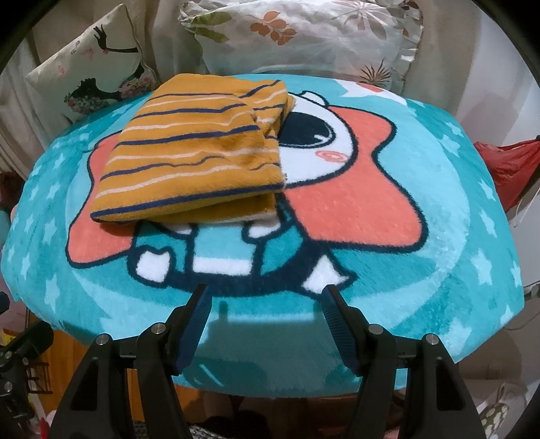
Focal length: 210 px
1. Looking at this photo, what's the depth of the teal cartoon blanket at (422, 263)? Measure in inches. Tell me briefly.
Maybe 6.3 inches.
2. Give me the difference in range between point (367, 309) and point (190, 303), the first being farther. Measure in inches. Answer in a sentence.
That's about 2.1 inches.
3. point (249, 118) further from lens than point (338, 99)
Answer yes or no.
No.
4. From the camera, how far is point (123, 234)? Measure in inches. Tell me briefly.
About 7.3 inches from the camera.
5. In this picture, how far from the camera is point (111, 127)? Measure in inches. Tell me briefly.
About 11.8 inches from the camera.
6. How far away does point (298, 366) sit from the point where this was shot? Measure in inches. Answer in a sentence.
Point (298, 366) sits about 5.2 inches away.
